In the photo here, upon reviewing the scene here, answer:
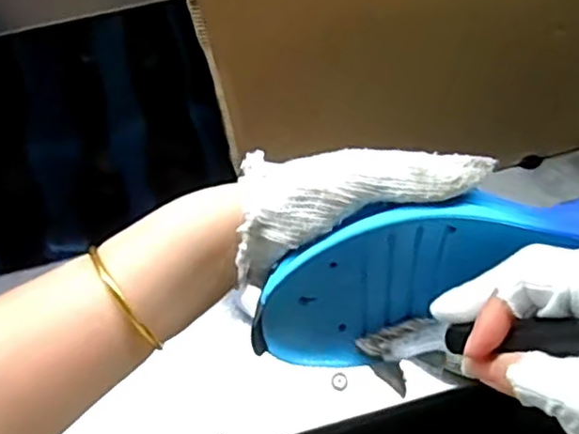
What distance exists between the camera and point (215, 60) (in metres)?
0.493

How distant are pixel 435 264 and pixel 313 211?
7.9cm

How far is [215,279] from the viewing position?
337 millimetres

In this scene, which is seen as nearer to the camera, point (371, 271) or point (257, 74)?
point (371, 271)

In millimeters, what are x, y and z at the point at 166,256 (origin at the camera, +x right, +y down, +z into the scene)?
(-57, 19, 321)

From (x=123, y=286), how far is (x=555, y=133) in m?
0.545

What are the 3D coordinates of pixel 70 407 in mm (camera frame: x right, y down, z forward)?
(-104, 91, 326)

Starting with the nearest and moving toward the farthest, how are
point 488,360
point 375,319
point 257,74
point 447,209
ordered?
point 488,360, point 447,209, point 375,319, point 257,74

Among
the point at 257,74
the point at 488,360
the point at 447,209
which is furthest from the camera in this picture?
the point at 257,74

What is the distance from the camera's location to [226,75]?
513 mm

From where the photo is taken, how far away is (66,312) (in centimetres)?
30.7

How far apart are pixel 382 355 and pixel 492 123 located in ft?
1.406

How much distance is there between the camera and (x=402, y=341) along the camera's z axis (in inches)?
13.41

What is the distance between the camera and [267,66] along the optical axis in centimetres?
52.7

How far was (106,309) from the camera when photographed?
0.313 meters

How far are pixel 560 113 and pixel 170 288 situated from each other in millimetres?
516

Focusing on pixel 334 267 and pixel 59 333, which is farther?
pixel 334 267

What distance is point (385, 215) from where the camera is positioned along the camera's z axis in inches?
12.73

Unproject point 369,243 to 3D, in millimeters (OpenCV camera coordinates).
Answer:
(39, 13, 332)

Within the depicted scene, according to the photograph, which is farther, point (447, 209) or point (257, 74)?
point (257, 74)

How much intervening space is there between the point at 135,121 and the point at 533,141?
1.543ft

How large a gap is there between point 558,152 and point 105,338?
578mm

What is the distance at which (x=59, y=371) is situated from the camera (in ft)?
1.015
